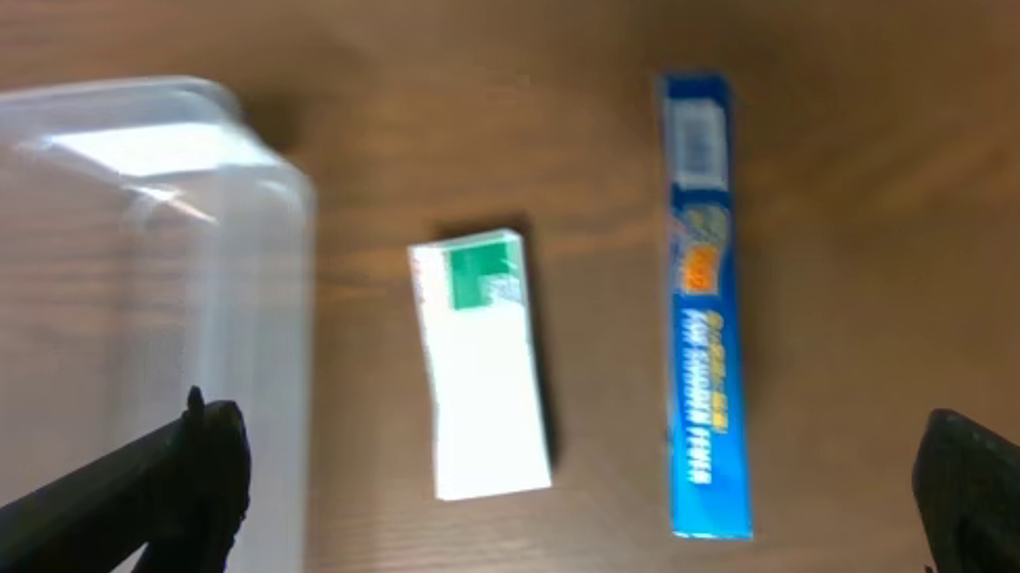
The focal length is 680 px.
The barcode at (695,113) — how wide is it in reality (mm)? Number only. 20
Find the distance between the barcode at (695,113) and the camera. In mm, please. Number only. 262
